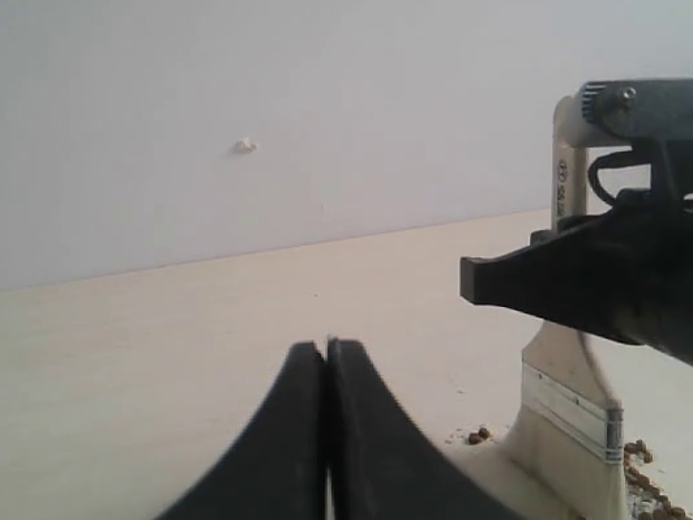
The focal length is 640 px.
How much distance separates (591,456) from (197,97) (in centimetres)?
47.7

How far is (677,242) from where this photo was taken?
0.814 feet

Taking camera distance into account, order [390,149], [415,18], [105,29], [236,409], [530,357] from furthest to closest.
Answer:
[390,149] > [415,18] > [105,29] > [236,409] > [530,357]

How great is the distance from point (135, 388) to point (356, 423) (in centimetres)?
45.6

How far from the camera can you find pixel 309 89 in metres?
0.671

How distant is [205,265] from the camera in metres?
0.703

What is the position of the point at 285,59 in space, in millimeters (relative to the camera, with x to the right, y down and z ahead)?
(-63, -206, 648)

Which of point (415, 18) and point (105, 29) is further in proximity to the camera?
point (415, 18)

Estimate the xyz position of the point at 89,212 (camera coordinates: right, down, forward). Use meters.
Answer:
(-0.265, -0.049, 0.651)

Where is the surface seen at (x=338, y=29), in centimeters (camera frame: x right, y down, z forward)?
(-0.8, -23.8, 65.2)

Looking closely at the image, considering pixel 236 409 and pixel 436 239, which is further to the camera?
pixel 436 239

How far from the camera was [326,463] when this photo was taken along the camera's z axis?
0.099 metres

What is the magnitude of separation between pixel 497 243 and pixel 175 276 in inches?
14.27

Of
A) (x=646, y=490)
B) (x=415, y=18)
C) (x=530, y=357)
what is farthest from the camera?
(x=415, y=18)

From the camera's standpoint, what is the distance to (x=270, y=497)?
2.80 inches

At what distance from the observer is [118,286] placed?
661 mm

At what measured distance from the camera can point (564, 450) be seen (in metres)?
0.376

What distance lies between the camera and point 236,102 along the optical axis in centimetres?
65.1

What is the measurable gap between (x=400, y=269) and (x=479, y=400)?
22.5 centimetres

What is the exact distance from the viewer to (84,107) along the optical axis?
605 millimetres

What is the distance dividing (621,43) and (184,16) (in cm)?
51.3

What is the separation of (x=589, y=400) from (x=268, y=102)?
448mm
